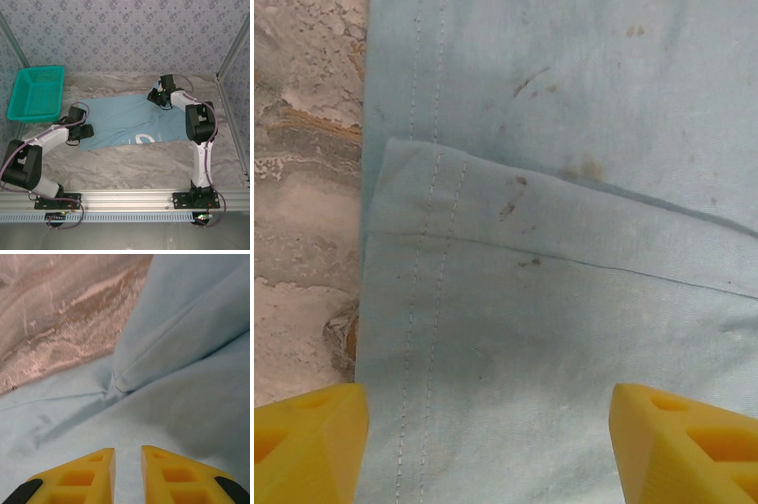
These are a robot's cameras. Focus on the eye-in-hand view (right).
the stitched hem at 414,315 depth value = 5 inches
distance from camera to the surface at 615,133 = 5 inches
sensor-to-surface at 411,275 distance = 5 inches
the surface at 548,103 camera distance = 5 inches
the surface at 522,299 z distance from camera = 5 inches
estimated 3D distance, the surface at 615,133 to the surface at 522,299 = 2 inches
